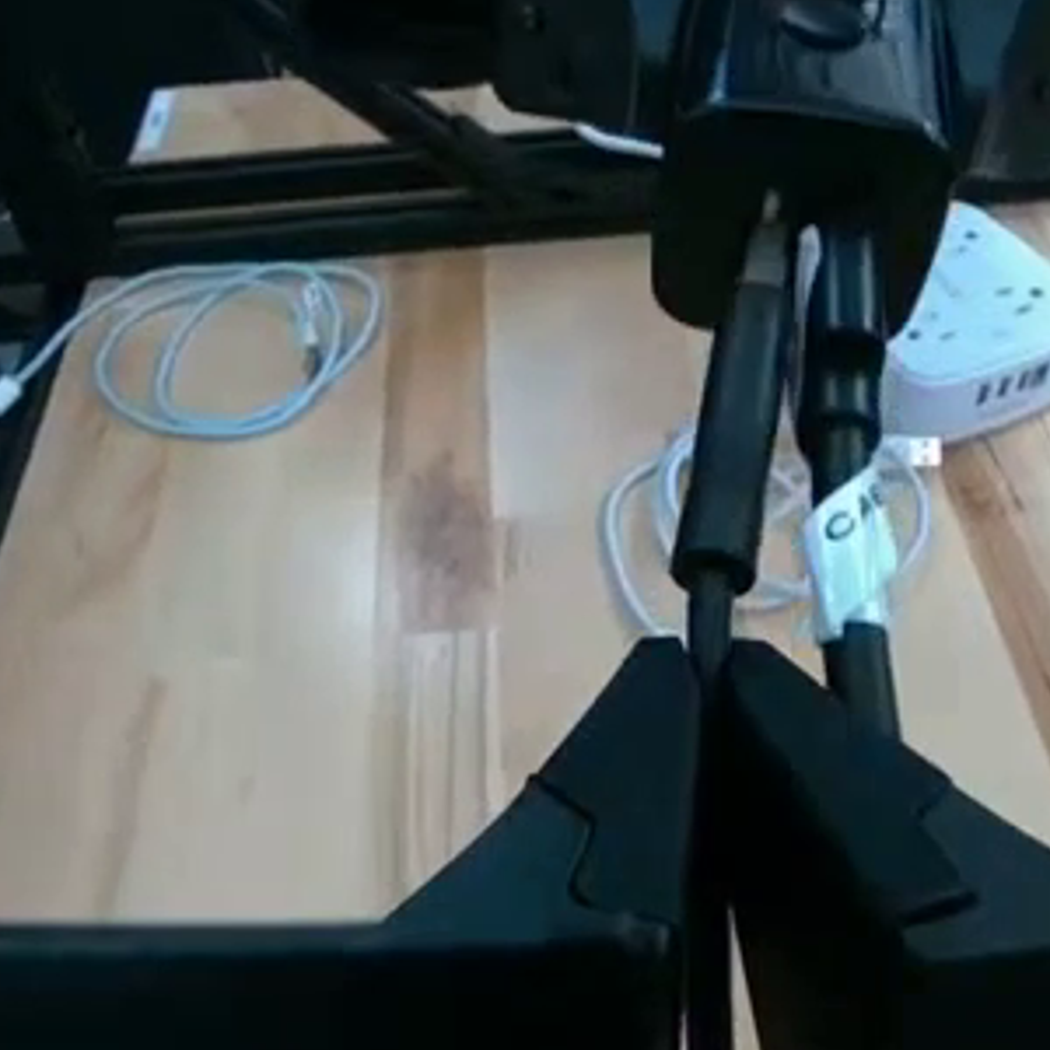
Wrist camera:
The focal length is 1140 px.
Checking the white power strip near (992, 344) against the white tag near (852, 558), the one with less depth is the white tag.
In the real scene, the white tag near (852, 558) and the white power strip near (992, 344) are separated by 15 inches, point to point.
